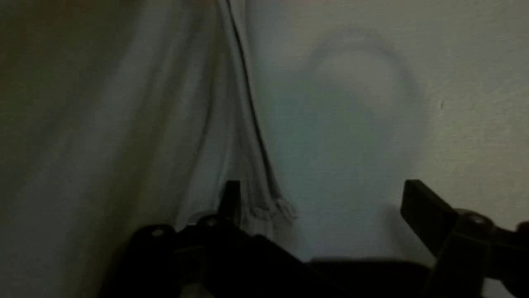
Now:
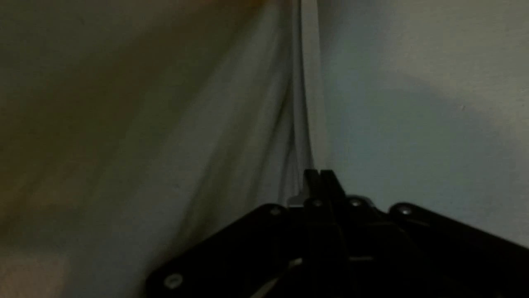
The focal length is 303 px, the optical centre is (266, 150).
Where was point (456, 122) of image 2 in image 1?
[440, 126]
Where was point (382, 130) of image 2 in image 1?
[355, 139]
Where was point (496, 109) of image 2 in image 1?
[482, 107]
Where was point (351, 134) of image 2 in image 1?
[317, 147]
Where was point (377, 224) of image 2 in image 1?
on the gripper
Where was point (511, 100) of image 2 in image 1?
[498, 95]
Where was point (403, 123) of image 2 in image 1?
[379, 128]
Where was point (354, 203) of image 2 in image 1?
on the gripper
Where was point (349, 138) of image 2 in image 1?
[316, 153]
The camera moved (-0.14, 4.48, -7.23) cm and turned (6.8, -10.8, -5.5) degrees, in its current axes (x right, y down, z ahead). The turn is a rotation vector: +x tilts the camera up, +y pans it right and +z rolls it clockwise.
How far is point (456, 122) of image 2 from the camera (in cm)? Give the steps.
Same point in image 1: (440, 126)
Lens distortion: small
With the camera's turn undone = (440, 126) rotated by (-6.8, 10.8, 5.5) degrees = (526, 183)
Parallax in x = 526 − 456 = 70 px
Pixels from centre = 526 − 266 = 260 px
Depth = (focal length × move right − pixels from centre × move ahead) ÷ parallax = (303 × (-0.14) − 260 × (-7.23)) ÷ 70 = (-42.42 − (-1879.8)) ÷ 70 = 1837.38 ÷ 70 = 26.2 cm
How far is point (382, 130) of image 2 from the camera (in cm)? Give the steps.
Same point in image 1: (355, 139)
Lens distortion: small
With the camera's turn undone = (355, 139) rotated by (-6.8, 10.8, 5.5) degrees = (421, 188)
Parallax in y = 188 − 130 = 58 px
Pixels from centre = 188 − 150 = 38 px
Depth = (focal length × move down − pixels from centre × move ahead) ÷ parallax = (303 × 4.48 − 38 × (-7.23)) ÷ 58 = (1357.44 − (-274.74)) ÷ 58 = 1632.18 ÷ 58 = 28.1 cm
